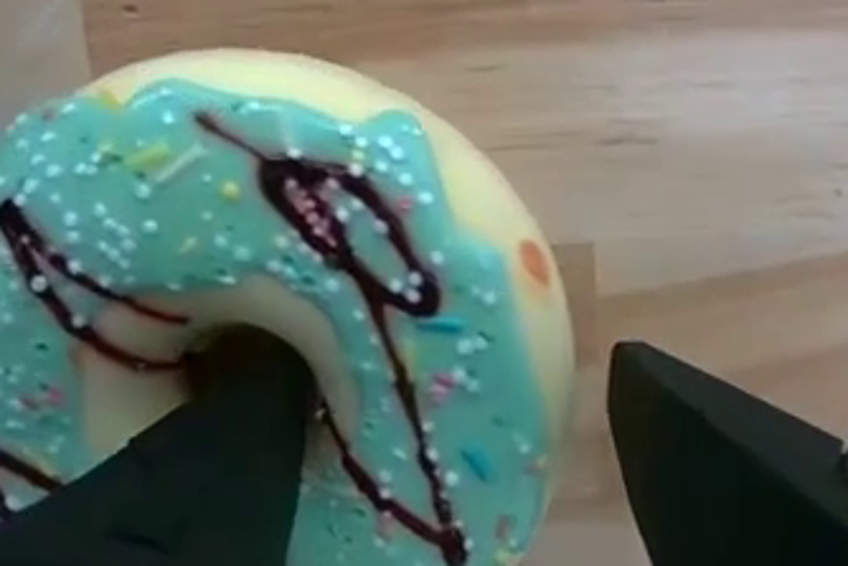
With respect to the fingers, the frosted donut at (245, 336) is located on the left.
